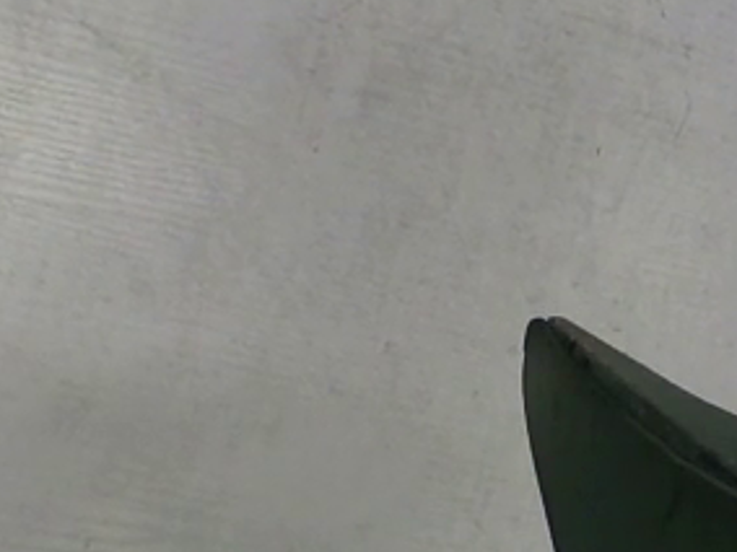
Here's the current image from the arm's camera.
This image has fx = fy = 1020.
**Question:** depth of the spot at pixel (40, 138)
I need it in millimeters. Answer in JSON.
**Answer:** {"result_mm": 318}

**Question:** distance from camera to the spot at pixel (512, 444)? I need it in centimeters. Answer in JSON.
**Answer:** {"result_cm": 37.1}

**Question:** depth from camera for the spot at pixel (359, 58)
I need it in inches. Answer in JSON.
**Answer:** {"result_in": 13.8}

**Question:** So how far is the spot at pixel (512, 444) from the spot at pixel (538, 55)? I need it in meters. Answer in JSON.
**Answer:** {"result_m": 0.139}

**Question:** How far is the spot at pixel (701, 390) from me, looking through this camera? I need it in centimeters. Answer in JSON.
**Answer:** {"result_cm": 39.5}

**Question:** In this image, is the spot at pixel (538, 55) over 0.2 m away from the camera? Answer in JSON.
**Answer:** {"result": true}

